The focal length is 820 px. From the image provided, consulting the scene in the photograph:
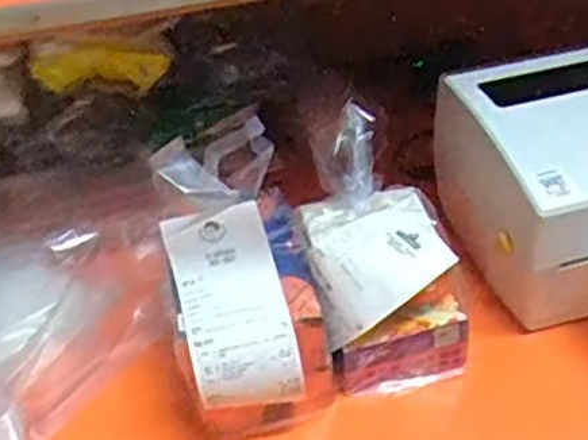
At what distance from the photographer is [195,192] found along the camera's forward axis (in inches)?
24.94

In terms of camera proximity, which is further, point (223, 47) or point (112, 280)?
point (223, 47)

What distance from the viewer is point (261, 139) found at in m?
0.651

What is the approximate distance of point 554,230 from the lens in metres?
0.686

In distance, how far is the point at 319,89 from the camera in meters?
0.891

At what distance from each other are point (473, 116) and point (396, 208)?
129 mm

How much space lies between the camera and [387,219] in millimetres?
692

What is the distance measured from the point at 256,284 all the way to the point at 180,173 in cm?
10.4

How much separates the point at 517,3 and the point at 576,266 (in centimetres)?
23.6

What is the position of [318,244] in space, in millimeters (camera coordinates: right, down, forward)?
(20, 20, 674)

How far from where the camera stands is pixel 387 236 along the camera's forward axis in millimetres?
679

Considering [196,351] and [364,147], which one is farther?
[364,147]

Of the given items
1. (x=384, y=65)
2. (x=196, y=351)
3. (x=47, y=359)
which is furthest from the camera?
(x=384, y=65)

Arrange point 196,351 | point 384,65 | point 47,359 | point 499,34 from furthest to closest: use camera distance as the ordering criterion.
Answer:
point 384,65
point 499,34
point 47,359
point 196,351

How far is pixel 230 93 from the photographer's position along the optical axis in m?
0.902

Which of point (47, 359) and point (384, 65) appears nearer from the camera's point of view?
point (47, 359)

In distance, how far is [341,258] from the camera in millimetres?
662

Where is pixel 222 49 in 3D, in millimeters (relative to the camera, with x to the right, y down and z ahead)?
(-76, -181, 874)

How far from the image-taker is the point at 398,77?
0.870 meters

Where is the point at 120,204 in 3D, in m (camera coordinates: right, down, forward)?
(-0.187, -0.017, 0.889)

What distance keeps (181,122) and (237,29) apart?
0.418 feet

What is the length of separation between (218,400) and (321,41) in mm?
405

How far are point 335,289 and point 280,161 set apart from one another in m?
0.319
